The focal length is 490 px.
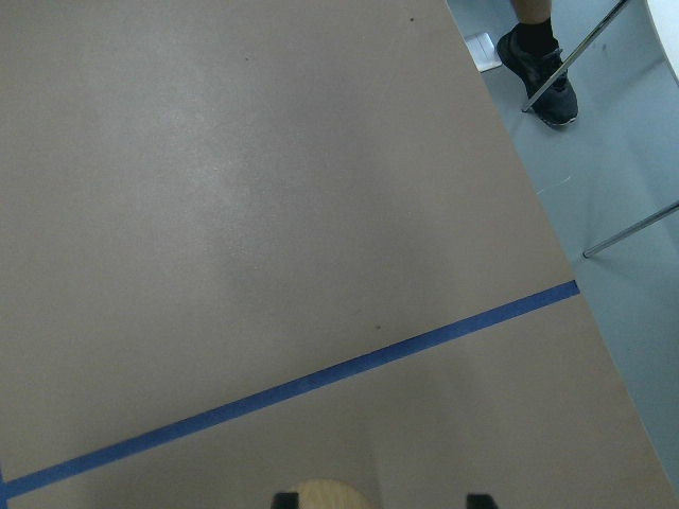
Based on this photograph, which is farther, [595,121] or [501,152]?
[595,121]

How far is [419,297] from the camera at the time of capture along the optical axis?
1.109ft

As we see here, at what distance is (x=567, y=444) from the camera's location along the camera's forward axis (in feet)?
1.040

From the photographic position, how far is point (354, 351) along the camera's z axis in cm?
32.9

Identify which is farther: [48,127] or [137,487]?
[48,127]

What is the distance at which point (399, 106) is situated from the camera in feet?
1.220

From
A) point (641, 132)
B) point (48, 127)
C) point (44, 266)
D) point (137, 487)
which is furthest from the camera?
point (641, 132)

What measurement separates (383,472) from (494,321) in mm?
123

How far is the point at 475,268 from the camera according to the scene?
1.126 feet

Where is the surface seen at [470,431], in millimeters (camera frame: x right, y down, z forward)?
(84, 116, 318)

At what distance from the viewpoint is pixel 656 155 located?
1275mm

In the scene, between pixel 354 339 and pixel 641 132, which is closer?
pixel 354 339

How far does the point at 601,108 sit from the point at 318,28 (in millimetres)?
1176

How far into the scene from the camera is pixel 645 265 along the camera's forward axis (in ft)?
3.950

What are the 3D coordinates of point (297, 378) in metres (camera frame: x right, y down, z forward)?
(-0.029, 0.083, 0.324)

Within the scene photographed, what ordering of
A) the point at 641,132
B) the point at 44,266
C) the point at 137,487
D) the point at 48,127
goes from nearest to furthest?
the point at 137,487
the point at 44,266
the point at 48,127
the point at 641,132

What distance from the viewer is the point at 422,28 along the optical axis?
388mm

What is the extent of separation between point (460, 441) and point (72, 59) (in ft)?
1.303

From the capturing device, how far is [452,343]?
331mm

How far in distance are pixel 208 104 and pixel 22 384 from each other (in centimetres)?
23.1

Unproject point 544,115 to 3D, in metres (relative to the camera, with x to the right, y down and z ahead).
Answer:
(0.528, -0.358, 1.271)

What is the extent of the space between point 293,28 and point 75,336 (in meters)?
0.279
